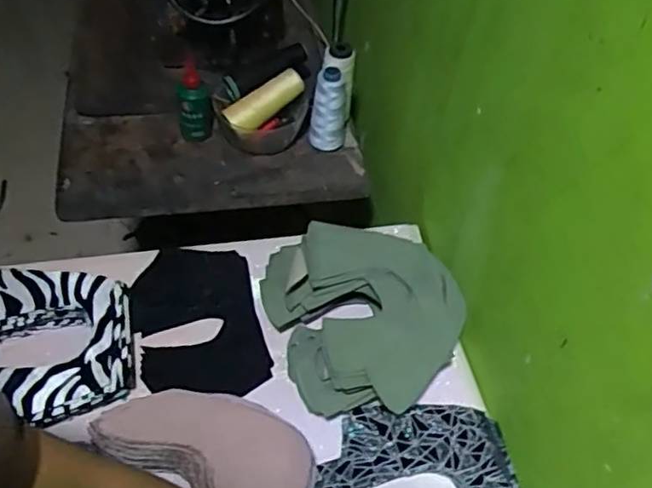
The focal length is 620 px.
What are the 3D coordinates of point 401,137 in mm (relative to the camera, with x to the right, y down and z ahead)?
(103, -145, 843)

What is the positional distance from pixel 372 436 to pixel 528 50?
0.357 m

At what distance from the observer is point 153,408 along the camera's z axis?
1.779 ft

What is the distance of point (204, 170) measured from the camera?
0.799 m

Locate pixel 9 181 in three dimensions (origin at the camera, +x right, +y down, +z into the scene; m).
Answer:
(-0.894, -0.176, 1.759)

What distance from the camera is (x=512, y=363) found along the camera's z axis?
0.549 m

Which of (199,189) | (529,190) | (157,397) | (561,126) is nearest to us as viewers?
(561,126)

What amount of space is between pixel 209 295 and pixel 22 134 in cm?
132.6

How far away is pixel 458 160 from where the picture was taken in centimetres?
62.8

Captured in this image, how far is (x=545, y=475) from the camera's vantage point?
0.504 metres

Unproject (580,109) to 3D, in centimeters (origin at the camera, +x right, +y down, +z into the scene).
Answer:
(17.3, -9.1, 42.1)

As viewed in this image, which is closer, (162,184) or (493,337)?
(493,337)

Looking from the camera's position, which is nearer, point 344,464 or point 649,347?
point 649,347

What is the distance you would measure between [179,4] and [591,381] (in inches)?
27.20

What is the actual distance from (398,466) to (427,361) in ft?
0.317

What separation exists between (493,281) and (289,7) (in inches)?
21.81

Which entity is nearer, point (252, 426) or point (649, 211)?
point (649, 211)

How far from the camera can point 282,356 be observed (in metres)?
0.631

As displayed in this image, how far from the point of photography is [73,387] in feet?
1.812

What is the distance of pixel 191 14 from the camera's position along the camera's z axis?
32.65 inches

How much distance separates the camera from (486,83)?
21.99 inches

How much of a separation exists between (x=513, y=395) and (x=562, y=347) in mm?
103

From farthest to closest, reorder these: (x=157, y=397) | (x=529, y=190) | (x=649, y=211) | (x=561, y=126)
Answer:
1. (x=157, y=397)
2. (x=529, y=190)
3. (x=561, y=126)
4. (x=649, y=211)
